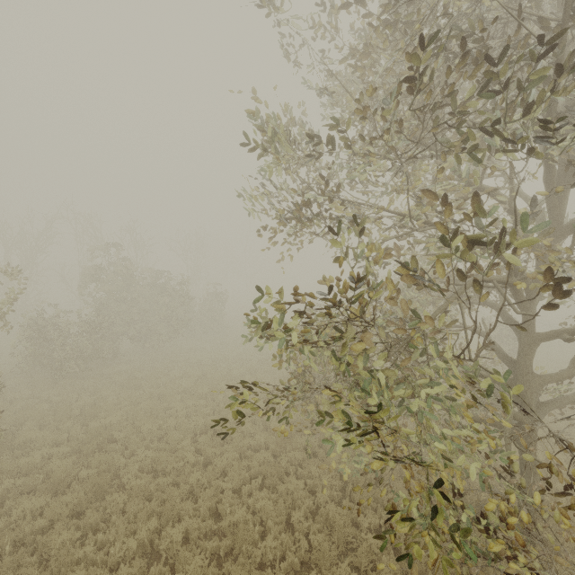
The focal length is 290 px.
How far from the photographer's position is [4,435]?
1025 cm

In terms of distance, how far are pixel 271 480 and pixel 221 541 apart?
2.17 metres

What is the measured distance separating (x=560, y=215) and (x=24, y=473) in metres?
16.3

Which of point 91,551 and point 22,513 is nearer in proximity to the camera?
point 91,551

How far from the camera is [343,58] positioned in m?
5.91

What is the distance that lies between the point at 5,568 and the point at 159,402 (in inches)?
299

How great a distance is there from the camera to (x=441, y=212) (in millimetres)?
4637

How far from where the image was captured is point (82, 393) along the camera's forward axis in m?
14.4

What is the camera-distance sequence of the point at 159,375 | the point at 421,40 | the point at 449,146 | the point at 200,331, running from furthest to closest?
the point at 200,331, the point at 159,375, the point at 449,146, the point at 421,40

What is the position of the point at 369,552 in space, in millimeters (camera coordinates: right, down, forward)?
(1999, 6457, 6992)

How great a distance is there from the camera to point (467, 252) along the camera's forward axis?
3.57 metres

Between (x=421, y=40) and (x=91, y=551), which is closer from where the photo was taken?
(x=421, y=40)

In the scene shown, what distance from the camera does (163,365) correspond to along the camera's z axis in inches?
721

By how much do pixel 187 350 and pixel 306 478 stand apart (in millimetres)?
14922

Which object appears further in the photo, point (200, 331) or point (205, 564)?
point (200, 331)

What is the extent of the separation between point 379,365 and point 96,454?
33.6ft

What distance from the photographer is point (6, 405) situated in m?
12.9

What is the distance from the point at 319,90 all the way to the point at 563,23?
3576 mm

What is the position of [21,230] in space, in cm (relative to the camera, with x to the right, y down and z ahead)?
(-2231, -478, 2408)

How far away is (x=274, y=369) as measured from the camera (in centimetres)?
1847

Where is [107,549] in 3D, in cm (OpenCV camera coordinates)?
(-428, 622, 682)

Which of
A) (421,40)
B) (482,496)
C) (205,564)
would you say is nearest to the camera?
(421,40)

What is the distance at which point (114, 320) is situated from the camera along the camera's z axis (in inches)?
728
